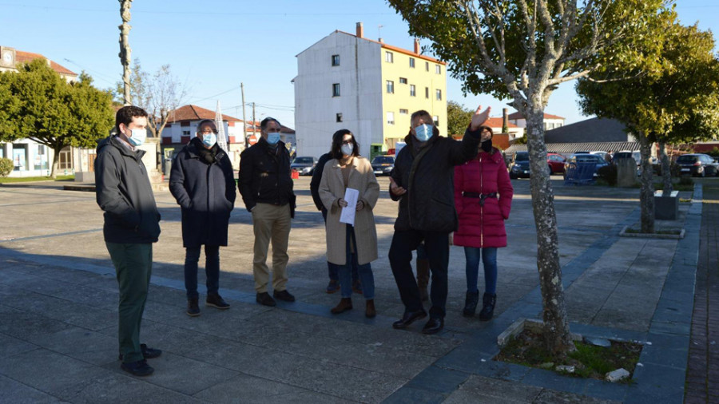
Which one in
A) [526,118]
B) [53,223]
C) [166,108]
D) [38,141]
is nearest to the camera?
[526,118]

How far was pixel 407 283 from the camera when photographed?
4867 mm

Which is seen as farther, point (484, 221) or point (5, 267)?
point (5, 267)

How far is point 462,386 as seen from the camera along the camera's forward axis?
3.62m

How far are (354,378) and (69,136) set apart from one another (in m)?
41.1

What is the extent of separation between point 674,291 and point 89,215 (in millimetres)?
13346

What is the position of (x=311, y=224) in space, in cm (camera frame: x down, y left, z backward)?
(50, 106, -1231)

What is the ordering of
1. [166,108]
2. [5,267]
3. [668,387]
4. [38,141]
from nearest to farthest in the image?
[668,387] → [5,267] → [38,141] → [166,108]

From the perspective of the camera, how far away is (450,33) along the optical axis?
7.07 m

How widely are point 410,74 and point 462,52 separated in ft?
163

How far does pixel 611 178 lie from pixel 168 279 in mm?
21624

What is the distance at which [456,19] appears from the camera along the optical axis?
22.9 ft

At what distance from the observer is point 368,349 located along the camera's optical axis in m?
4.36

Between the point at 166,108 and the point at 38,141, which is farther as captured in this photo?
the point at 166,108

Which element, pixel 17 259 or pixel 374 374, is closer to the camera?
pixel 374 374

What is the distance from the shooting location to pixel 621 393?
3484 millimetres

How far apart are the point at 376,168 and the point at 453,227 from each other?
103ft

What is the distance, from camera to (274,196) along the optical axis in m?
5.64

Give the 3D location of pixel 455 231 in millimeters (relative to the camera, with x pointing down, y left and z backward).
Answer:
(251, -828, -4848)

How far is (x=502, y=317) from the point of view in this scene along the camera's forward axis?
5.14m

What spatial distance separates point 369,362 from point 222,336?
4.52 ft

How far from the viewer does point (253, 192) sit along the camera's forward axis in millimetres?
5637

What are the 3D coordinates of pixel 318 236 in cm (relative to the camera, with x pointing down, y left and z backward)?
(65, 77, -1049)
